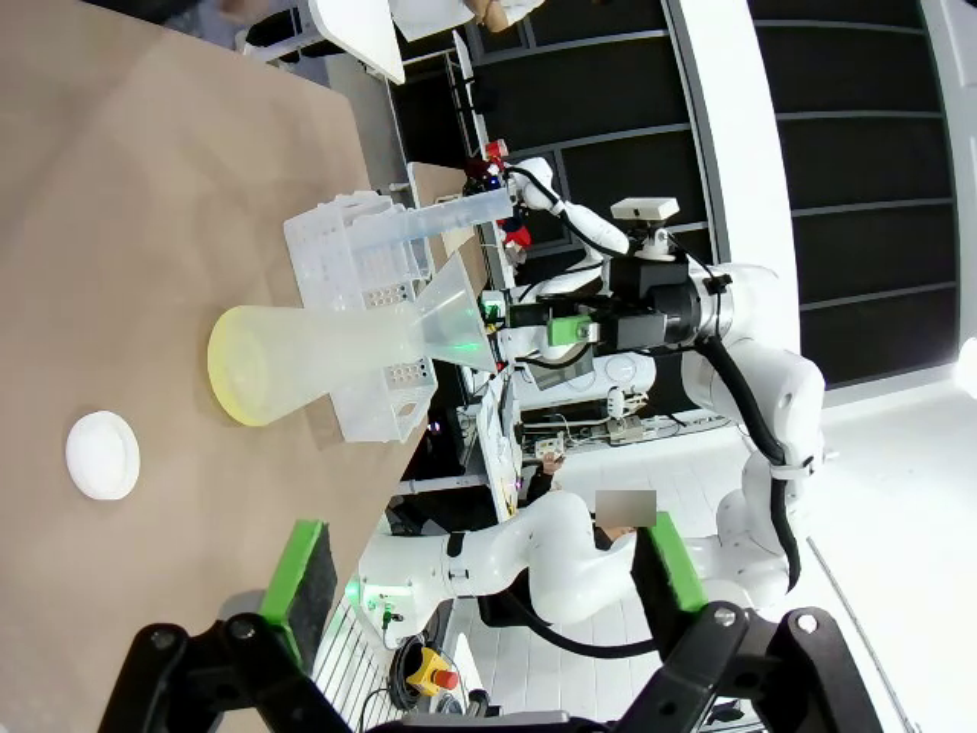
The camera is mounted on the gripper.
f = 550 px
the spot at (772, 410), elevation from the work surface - 48 cm.
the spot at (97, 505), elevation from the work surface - 0 cm.
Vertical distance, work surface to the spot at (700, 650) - 30 cm.
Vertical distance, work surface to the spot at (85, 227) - 0 cm.
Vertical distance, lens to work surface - 28 cm.
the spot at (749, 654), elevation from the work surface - 31 cm.
